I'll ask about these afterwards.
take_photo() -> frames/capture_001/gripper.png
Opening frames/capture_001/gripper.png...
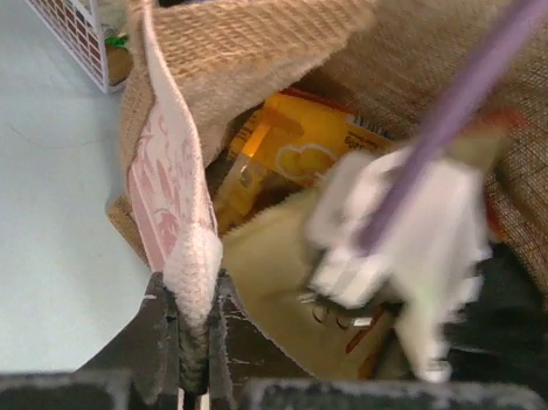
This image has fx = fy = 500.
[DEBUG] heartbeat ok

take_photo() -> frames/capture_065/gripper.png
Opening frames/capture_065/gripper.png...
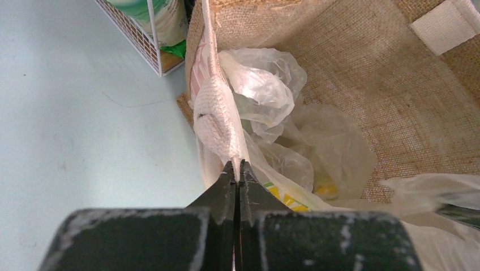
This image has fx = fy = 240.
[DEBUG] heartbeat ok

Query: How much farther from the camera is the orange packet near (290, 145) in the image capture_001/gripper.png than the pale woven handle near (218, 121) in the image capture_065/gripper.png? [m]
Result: 0.165
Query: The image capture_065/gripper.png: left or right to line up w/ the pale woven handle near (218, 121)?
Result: left
